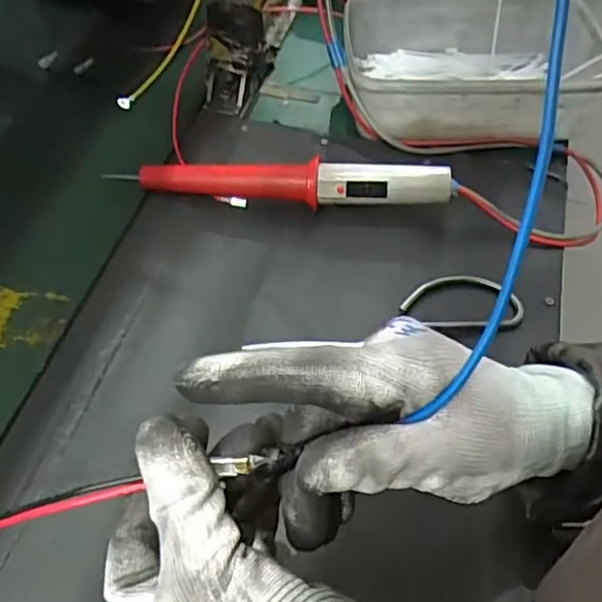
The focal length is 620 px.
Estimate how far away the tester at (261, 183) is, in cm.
50.3
